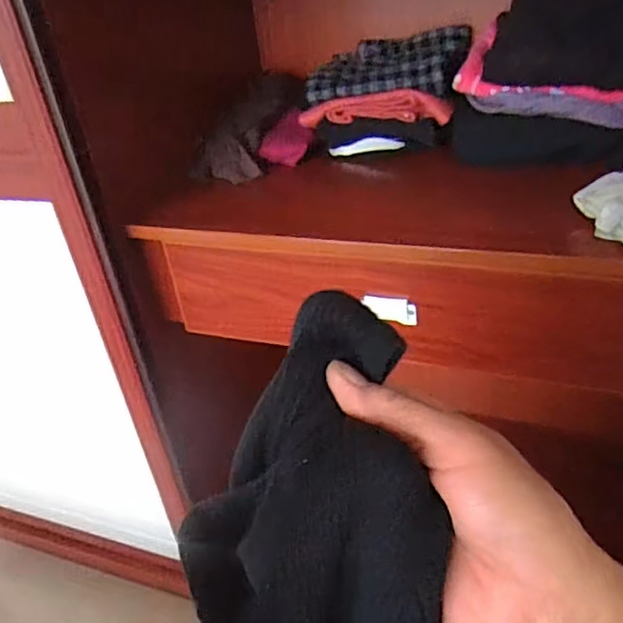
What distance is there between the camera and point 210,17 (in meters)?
0.90

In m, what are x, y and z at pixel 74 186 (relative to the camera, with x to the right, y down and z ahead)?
(-0.296, -0.156, 0.736)

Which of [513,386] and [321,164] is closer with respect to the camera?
[513,386]

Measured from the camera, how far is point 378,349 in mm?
235

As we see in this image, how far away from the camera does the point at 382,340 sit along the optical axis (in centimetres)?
23.6

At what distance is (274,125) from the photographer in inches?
39.48

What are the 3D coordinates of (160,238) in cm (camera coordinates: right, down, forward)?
(-22.0, -10.6, 85.4)

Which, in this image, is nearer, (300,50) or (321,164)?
(321,164)

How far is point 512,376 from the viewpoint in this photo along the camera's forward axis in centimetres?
82.9

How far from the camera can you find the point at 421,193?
986 millimetres

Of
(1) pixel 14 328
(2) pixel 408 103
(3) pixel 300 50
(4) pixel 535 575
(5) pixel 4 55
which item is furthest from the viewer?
(1) pixel 14 328

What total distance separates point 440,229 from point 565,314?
297mm

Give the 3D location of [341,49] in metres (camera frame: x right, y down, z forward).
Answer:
(0.059, -0.522, 1.171)

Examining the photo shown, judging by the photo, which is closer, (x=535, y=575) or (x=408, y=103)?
(x=535, y=575)

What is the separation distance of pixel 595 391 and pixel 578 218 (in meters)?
0.22

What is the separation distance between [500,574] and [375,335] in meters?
0.10

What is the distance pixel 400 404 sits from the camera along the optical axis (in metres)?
0.22

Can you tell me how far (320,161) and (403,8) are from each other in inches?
14.65

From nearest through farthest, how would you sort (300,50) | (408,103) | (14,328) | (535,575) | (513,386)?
1. (535,575)
2. (513,386)
3. (408,103)
4. (300,50)
5. (14,328)

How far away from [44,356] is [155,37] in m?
0.98

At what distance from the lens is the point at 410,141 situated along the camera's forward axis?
96.7 cm

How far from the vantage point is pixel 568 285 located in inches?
28.81

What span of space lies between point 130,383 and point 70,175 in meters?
0.33
